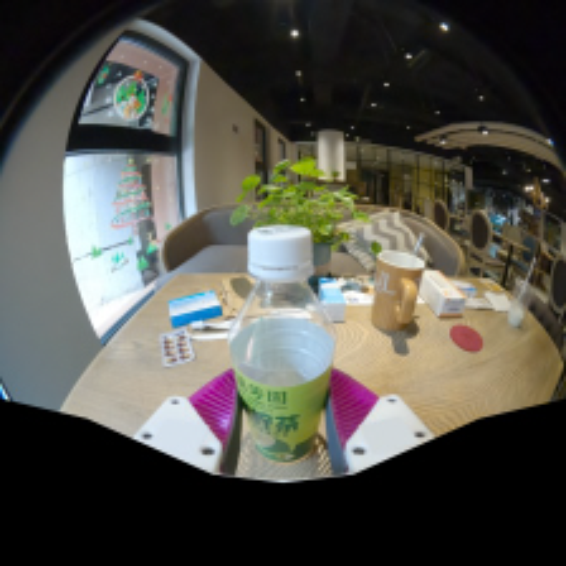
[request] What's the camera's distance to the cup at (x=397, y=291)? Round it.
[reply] around 33 centimetres
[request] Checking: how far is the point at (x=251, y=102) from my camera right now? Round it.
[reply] around 260 centimetres
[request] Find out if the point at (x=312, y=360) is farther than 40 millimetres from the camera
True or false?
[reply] true
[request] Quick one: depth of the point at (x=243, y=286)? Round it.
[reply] around 47 centimetres
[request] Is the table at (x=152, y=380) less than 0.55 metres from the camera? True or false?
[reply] true
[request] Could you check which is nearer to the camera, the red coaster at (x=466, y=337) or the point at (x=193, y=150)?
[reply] the red coaster at (x=466, y=337)
